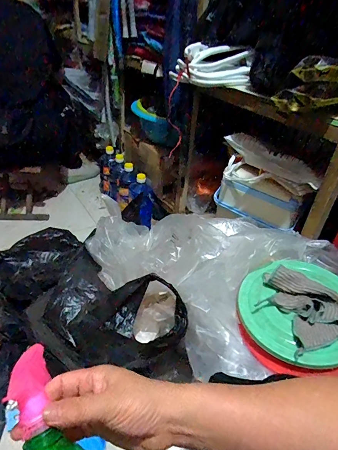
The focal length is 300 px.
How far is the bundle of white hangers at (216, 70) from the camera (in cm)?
80.3
